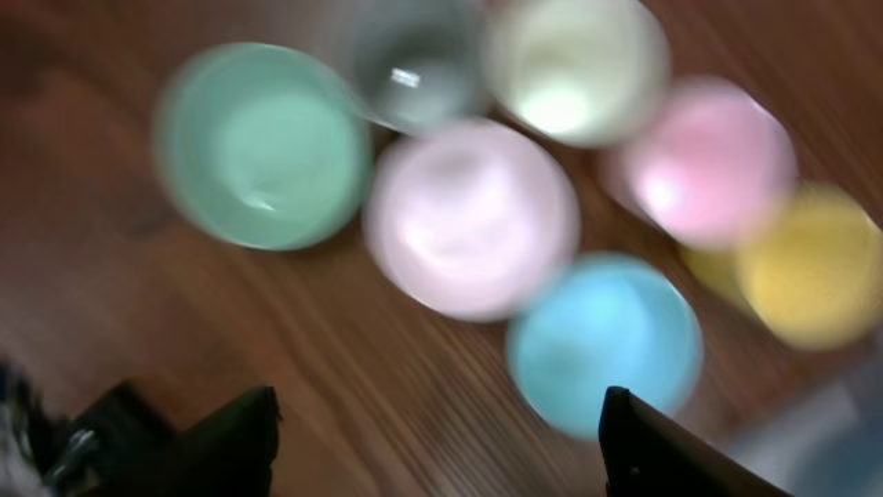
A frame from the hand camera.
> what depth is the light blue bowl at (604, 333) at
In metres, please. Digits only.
0.333
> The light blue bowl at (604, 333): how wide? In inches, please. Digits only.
4.7
